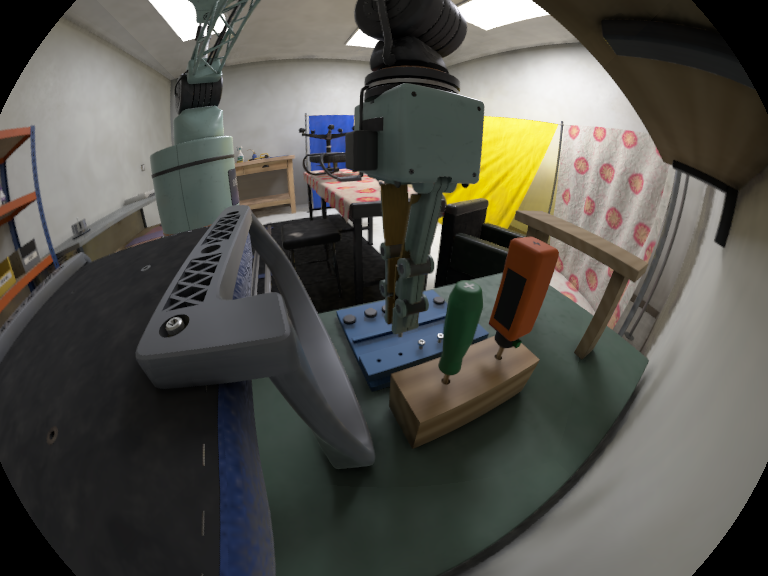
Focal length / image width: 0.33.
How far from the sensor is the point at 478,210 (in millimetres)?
1565

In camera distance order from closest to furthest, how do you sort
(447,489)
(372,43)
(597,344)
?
(447,489) < (597,344) < (372,43)

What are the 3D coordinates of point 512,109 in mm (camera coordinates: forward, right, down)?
(2435, 1672, -2322)

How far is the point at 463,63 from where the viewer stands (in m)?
2.805

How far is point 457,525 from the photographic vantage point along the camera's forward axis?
0.173 metres

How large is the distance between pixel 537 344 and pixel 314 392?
0.437 metres

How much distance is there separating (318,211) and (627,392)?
151.75 inches

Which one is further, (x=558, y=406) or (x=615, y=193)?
(x=615, y=193)

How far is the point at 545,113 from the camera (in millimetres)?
2039

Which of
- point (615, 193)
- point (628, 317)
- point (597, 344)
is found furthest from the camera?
point (615, 193)

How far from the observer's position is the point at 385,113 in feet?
0.546

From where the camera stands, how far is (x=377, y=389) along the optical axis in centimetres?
33.5

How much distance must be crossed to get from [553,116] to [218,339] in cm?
337.1

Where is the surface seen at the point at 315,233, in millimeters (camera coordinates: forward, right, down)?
(1391, -391, -311)

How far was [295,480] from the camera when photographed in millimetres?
215

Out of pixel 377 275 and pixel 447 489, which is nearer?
pixel 447 489

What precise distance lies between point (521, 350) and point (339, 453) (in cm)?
26.6

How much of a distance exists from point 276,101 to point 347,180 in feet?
9.187

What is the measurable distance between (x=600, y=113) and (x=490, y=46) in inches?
68.17

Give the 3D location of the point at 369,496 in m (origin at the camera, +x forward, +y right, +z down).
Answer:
(0.207, -0.015, 0.223)

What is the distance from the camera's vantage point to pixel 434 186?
7.49 inches

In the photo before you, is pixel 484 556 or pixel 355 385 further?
pixel 355 385

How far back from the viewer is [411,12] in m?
0.113
